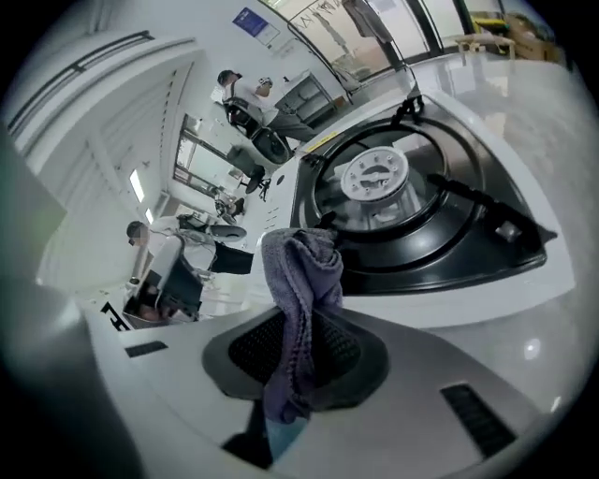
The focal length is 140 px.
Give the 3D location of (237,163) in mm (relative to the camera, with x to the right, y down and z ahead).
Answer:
(-1257, -1443, 2541)

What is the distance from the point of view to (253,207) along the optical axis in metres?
3.30

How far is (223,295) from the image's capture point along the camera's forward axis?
2.89m

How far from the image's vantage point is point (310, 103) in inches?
69.44

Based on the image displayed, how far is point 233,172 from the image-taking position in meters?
3.78

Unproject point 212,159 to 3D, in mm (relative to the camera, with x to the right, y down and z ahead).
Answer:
(-2405, -2094, 3301)

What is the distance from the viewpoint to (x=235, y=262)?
1657 millimetres

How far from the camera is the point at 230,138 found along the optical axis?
2.14 metres

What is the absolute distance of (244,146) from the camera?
230.1 centimetres

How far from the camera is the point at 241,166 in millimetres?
2577

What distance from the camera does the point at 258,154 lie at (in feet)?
8.10

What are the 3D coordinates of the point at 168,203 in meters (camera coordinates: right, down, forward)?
(-5.042, -1.223, 4.260)
